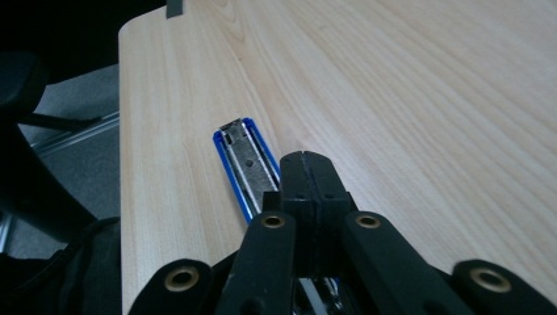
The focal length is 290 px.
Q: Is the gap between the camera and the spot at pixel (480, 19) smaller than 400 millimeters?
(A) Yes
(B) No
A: (A)
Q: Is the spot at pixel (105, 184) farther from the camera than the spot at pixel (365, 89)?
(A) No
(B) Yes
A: (B)
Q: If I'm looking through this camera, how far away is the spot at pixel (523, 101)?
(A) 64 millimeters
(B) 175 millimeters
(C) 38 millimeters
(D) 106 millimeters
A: (B)
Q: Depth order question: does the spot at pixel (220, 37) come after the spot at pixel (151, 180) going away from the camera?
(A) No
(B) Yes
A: (B)
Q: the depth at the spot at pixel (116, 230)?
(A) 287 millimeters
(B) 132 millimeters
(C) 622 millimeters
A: (A)
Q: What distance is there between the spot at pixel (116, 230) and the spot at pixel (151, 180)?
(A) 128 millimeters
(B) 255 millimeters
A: (A)
